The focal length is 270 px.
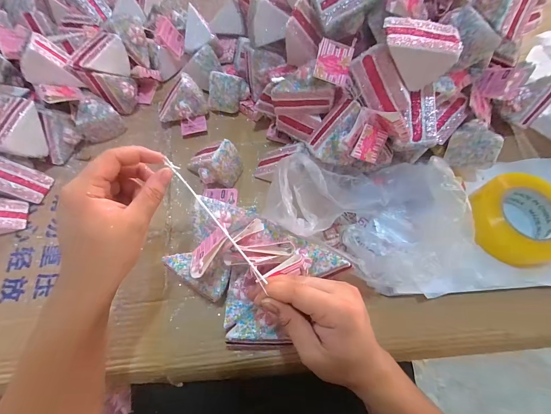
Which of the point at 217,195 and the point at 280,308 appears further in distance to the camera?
the point at 217,195

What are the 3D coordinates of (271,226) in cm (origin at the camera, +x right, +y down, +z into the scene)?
(-0.5, 2.6, 35.7)

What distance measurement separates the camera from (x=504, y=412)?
35.50 inches

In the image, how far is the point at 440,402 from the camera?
3.098 ft

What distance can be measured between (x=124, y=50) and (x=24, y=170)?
26.2 cm

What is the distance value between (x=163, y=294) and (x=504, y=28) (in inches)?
21.99

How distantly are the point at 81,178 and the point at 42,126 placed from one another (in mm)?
319

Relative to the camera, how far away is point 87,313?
232 mm

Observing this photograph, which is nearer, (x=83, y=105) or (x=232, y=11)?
(x=83, y=105)

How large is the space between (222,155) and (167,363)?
0.300 meters

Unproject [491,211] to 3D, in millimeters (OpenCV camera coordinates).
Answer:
(310, 6, 380)

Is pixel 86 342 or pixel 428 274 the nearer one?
pixel 86 342

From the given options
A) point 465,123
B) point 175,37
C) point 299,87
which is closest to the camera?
point 299,87

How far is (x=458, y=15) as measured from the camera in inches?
13.07

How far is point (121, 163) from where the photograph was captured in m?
0.253

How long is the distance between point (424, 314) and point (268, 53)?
47.7 centimetres

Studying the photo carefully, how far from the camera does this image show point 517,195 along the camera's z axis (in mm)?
412

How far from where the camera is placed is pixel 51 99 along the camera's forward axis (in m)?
0.424

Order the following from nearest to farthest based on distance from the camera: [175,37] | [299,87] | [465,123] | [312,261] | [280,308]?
[280,308] < [312,261] < [299,87] < [465,123] < [175,37]

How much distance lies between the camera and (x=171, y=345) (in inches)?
14.13

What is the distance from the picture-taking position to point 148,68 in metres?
0.501

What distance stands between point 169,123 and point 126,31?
0.539 feet

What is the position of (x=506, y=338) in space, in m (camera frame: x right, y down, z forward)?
(0.299, 0.170, 0.343)
